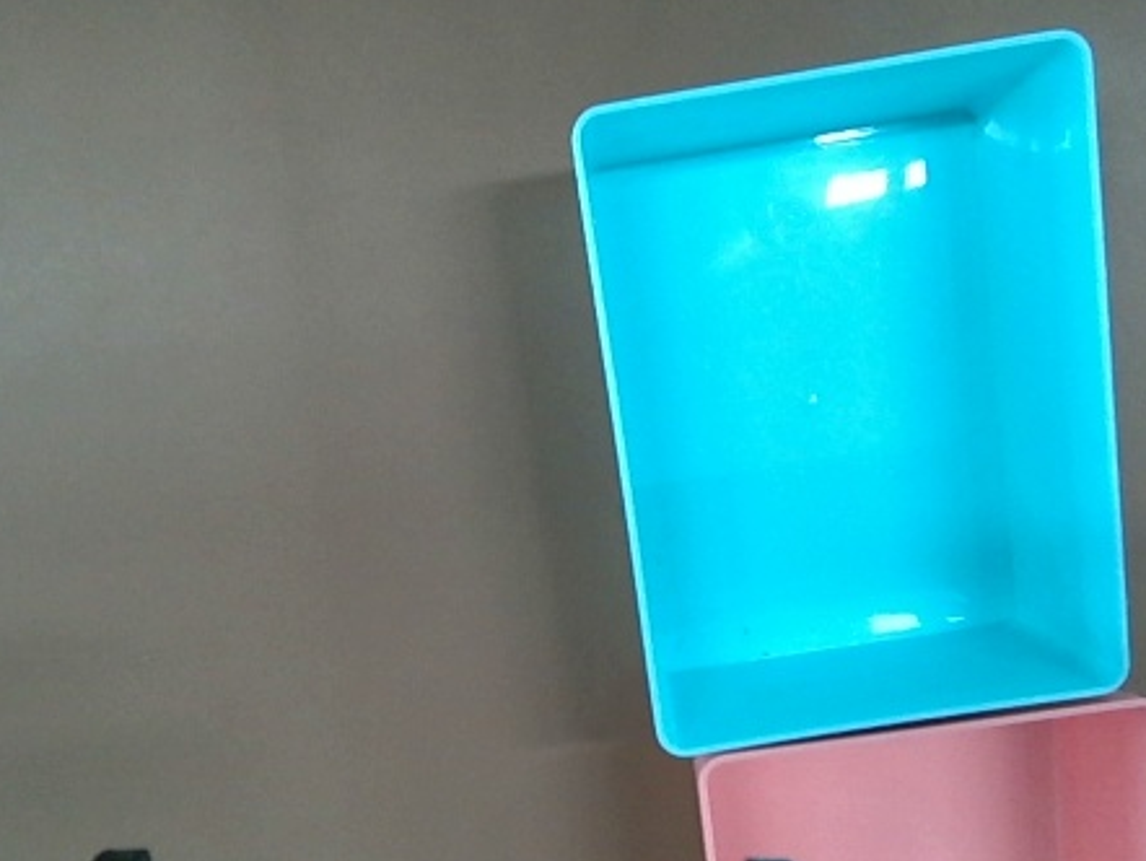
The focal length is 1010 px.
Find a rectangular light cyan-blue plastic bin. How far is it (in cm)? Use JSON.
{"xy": [846, 258], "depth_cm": 56.5}
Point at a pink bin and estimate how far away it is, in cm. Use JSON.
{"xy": [986, 859], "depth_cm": 61.1}
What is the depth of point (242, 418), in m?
0.583
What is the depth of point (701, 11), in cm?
54.6
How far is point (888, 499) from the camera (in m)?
0.585
